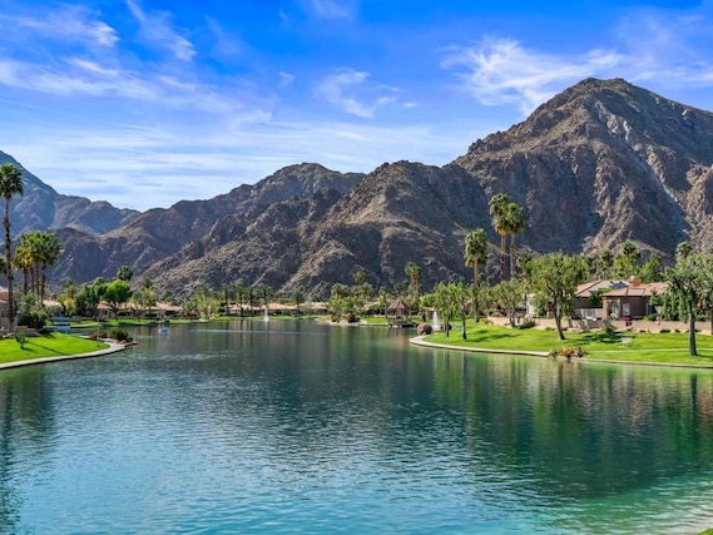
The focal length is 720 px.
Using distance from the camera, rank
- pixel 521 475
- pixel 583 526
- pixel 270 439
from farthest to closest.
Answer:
pixel 270 439 > pixel 521 475 > pixel 583 526

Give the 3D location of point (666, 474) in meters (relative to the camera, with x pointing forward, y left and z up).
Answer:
(33.14, -14.14, -9.46)

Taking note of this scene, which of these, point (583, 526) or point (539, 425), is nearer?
point (583, 526)

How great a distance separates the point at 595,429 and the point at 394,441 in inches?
502

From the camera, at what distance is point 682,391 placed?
198ft

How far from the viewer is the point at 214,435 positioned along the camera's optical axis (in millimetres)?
42865

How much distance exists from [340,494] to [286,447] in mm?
9758

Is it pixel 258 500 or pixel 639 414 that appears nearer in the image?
pixel 258 500

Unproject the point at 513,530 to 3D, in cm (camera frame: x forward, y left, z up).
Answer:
(2542, -549, -923)

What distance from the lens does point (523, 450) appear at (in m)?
38.4

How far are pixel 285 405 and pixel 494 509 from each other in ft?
96.2

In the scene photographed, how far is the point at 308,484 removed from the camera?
31.8m

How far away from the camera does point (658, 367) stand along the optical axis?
79840 millimetres

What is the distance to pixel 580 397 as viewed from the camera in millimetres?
57514

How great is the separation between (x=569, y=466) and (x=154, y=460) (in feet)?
66.8

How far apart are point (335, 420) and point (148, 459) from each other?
48.8ft

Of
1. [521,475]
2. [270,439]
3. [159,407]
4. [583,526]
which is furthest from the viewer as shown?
[159,407]

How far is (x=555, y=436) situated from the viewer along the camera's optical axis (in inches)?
1650

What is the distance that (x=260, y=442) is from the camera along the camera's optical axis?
40.8 metres

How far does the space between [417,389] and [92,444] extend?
1252 inches

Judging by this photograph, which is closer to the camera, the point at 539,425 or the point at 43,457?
the point at 43,457

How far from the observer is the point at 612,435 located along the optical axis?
42042 mm

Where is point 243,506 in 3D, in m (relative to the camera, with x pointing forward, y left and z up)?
(28.42, 4.42, -9.39)
